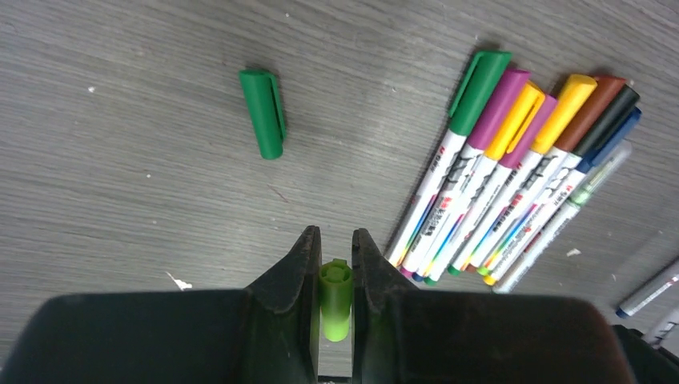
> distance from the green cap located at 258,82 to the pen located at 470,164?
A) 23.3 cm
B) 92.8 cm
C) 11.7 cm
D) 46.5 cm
C
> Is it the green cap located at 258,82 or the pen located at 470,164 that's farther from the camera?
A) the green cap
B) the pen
B
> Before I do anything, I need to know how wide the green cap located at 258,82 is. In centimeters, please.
1.5 cm
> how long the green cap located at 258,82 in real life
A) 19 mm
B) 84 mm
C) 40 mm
C
